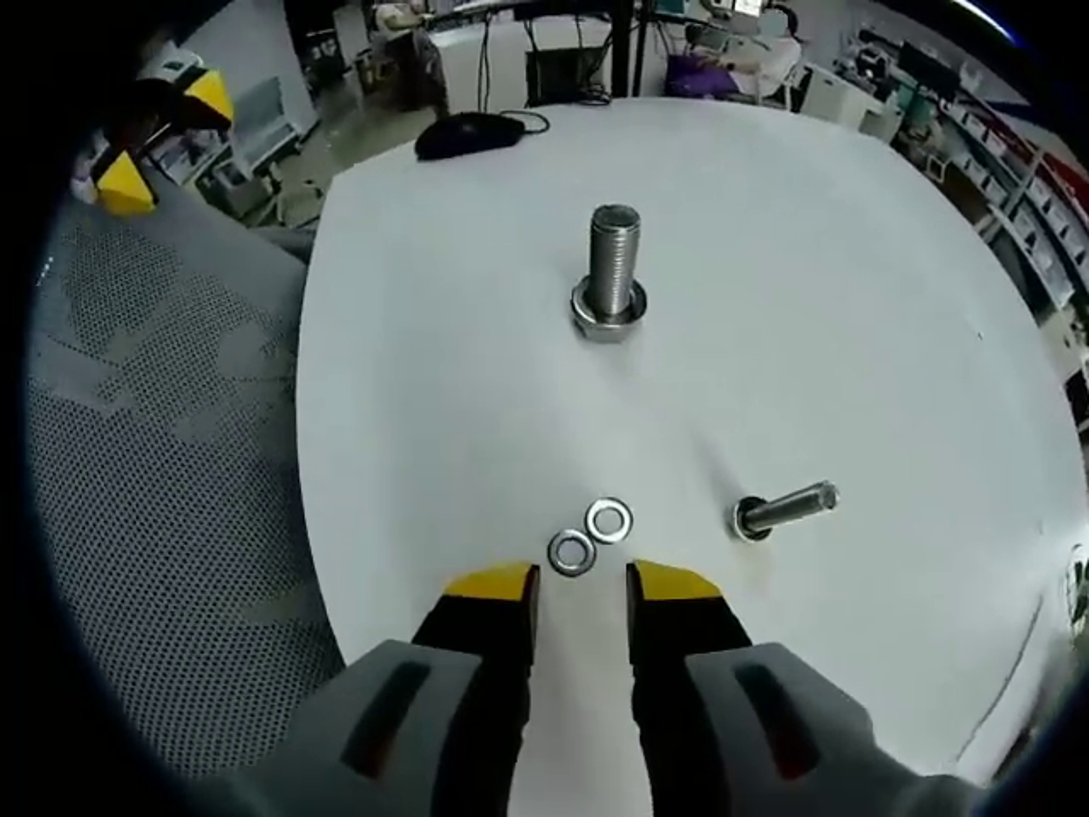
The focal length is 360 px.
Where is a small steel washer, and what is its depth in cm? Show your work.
Location: (606, 502)
Endpoints: (586, 520), (632, 520)
Apparent size = 632 - 586 = 46 px
Real size ≈ 1.9 cm
Distance = focal length × real size / apparent size = 360 × 1.9 / 46 = 14.9 cm
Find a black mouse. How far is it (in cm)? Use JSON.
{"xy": [460, 135], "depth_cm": 26.2}
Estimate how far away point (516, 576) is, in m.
0.093
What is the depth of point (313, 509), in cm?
14.5
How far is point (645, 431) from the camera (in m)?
0.157
